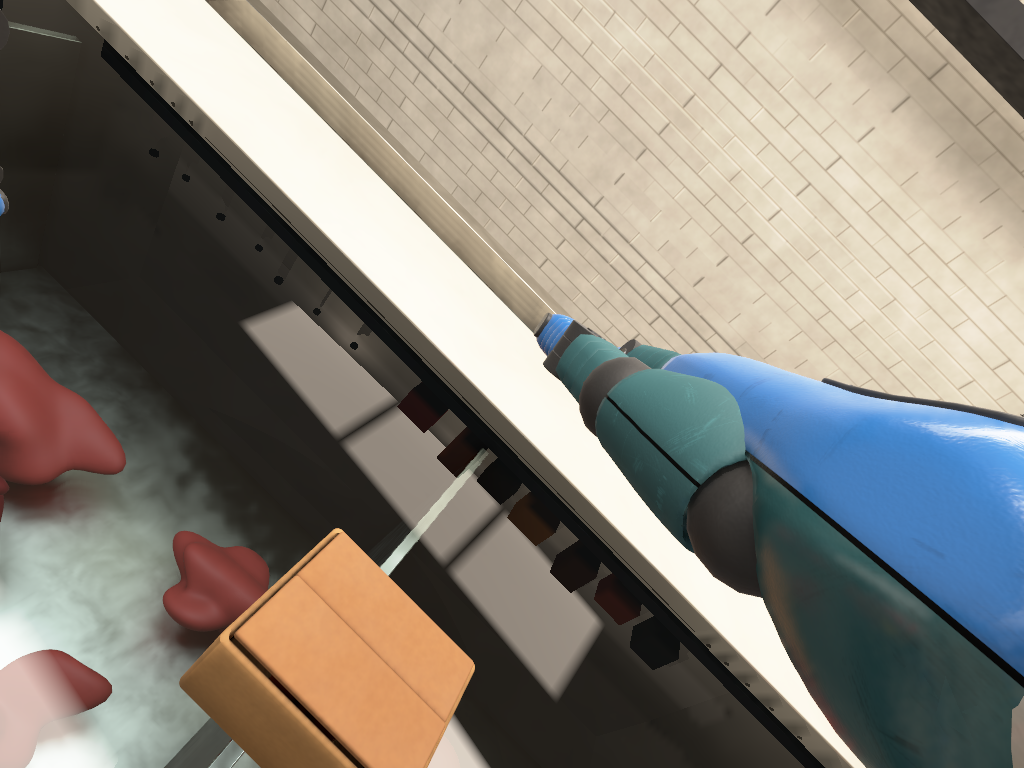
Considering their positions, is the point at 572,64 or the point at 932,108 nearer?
the point at 932,108

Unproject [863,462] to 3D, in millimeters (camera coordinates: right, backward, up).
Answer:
(44, -62, -10)

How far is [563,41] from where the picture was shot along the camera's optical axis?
2.272 metres

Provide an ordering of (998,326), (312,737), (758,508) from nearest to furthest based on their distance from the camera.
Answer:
(758,508) < (312,737) < (998,326)

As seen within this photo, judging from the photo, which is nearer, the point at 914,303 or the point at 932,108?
the point at 932,108

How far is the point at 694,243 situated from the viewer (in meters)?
2.380

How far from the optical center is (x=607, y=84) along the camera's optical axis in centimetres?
227.1

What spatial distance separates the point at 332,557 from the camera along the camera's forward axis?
0.326m

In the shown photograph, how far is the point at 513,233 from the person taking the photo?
267.3cm

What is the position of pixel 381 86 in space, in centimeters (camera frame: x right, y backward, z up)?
(-69.2, -263.9, 157.7)

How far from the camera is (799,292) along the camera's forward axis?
2299 mm

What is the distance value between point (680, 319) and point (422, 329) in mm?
2100

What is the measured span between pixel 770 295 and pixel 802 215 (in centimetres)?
36.5

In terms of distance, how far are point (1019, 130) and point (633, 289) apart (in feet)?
4.986

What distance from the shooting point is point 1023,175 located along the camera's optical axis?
1.896 m

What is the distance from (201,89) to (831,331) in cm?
250.9

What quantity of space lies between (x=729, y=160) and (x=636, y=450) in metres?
2.522

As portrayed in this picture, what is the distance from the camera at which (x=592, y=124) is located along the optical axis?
235.1cm

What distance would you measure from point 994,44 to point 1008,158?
533 mm

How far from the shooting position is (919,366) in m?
2.237

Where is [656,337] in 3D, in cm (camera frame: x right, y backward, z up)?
(75.5, -260.3, 24.3)

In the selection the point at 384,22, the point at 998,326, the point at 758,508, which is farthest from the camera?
the point at 384,22

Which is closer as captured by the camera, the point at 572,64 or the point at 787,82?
the point at 787,82
